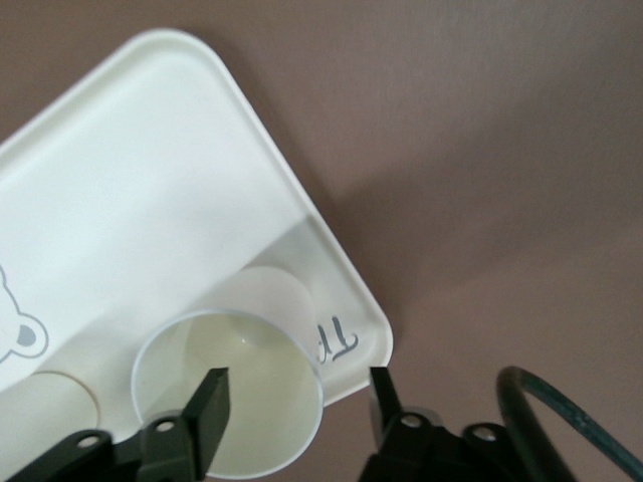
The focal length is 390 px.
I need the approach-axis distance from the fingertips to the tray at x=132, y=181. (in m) 0.062 m ahead.
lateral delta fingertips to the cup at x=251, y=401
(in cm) About 2.5 cm to the left, I think.
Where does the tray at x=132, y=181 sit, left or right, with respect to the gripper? That's left.
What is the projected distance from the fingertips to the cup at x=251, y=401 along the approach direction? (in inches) 1.1 in.
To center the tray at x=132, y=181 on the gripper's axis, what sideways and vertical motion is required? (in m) It's 0.095 m to the left and 0.087 m up in the gripper's frame.
